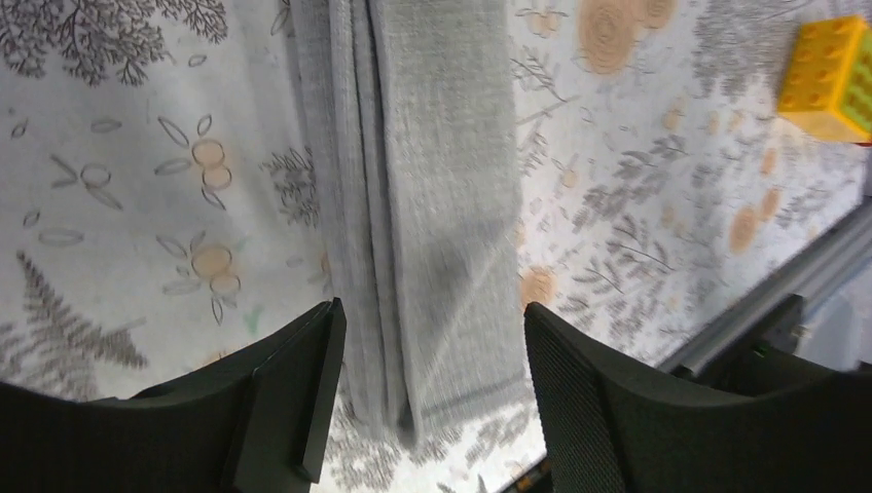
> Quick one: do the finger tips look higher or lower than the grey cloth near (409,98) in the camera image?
Lower
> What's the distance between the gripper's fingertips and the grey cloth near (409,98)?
3.0 inches
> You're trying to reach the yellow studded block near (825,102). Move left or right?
Right
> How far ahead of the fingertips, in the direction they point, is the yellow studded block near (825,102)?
7.6 inches
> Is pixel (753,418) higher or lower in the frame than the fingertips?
Lower
